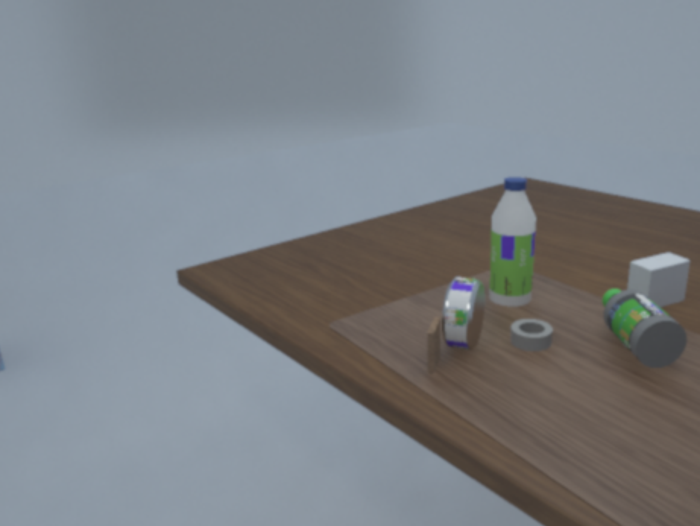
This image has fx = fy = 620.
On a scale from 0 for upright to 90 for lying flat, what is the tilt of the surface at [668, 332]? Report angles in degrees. Approximately 0°
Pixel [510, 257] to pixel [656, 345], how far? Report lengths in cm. Approximately 23 centimetres
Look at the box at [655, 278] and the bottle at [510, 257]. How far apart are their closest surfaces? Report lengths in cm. Approximately 13 centimetres
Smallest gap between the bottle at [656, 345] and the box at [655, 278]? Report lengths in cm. Approximately 5 centimetres
